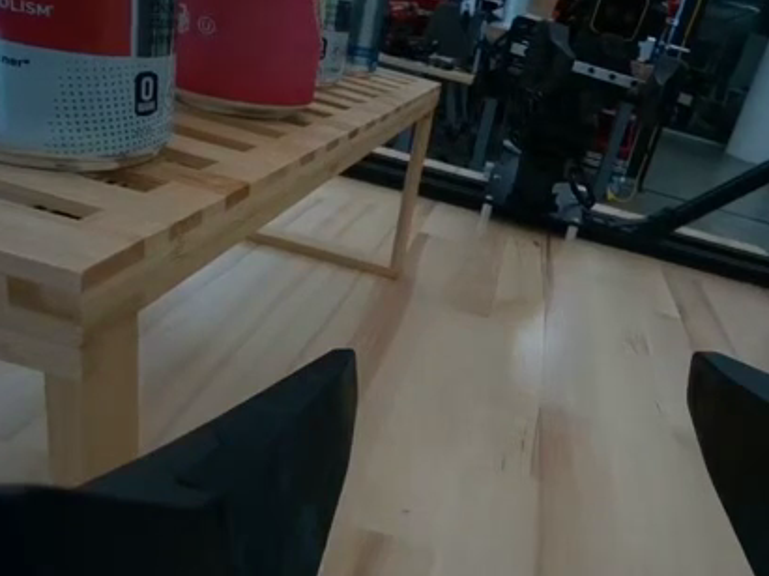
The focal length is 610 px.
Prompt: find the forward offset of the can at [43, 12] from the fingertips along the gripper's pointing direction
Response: around 5.4 centimetres

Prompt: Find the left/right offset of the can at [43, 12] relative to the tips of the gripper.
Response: left by 11.0 centimetres

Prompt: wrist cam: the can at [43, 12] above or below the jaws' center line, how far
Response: up by 6.6 centimetres

